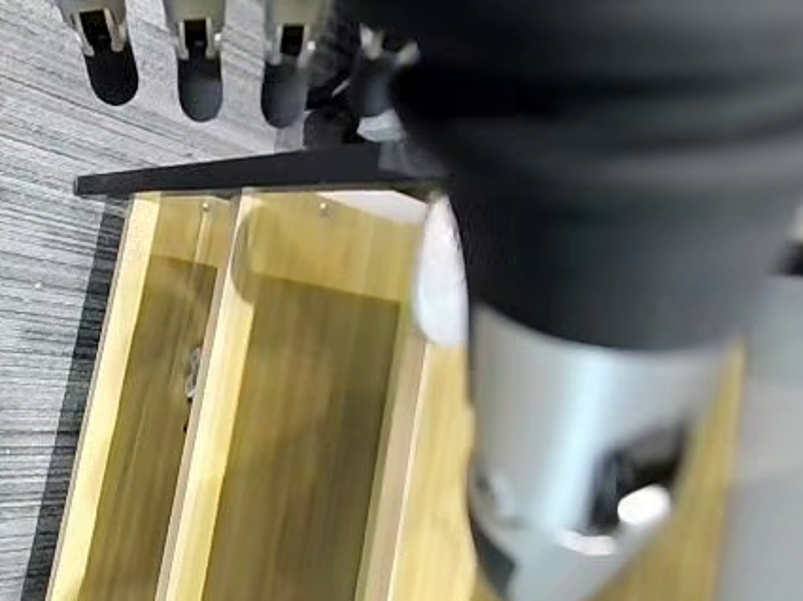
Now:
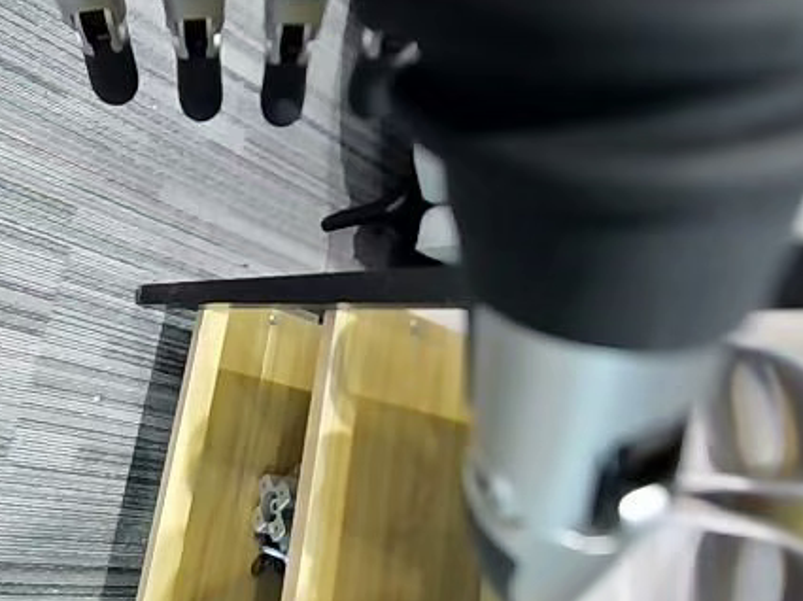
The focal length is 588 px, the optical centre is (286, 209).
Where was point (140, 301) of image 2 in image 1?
[78, 192]
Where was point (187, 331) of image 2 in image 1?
[123, 220]
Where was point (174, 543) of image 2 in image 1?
[109, 410]
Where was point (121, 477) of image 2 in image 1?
[67, 354]
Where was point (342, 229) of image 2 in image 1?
hidden
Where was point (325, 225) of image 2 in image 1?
hidden
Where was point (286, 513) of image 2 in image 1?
hidden
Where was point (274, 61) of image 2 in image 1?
on the gripper
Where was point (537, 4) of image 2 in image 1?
on the gripper
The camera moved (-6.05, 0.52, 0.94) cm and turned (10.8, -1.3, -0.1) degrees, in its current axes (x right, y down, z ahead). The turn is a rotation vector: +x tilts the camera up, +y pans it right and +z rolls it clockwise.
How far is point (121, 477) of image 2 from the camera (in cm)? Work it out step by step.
In image 1: (67, 354)
Lens distortion: small
Corrected for the turn = (67, 354) rotated by (-10.8, 1.3, 0.1) degrees = (67, 477)
Disparity in x = 67 - 121 = -54 px
Pixels from centre = 67 - 286 = -219 px
Depth = (focal length * move right - pixels from centre * move ahead) / disparity = (588 * (-6.05) - (-219) * 0.94) / (-54) = (-3557.4 - (-205.86)) / (-54) = -3351.54 / (-54) = 62.1 cm
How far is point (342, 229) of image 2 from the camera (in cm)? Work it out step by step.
In image 1: hidden, so can't triangulate
Depth by eye ~ 86.8 cm
